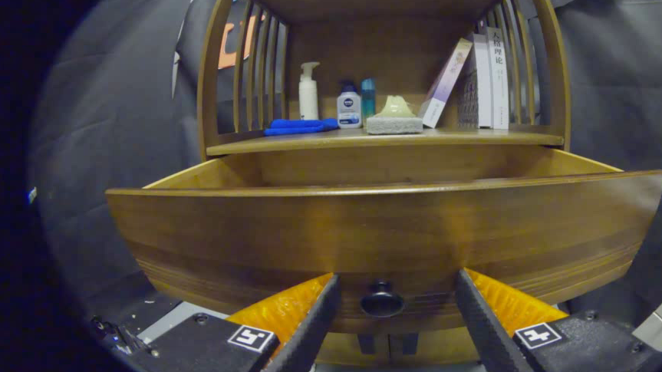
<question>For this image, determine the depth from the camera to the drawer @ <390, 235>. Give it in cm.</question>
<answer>It's about 12.5 cm away.</answer>
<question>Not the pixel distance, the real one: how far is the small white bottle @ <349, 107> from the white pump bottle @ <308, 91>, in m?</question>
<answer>It comes to 0.113 m.</answer>
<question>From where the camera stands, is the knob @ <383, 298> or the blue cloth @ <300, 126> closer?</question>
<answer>Should be the knob.</answer>
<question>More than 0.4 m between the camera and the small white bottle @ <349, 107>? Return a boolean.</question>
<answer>True</answer>
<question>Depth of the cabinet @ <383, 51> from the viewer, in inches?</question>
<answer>Somewhere near 21.6 in.</answer>
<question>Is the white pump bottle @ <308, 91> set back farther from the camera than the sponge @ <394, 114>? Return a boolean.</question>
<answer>True</answer>
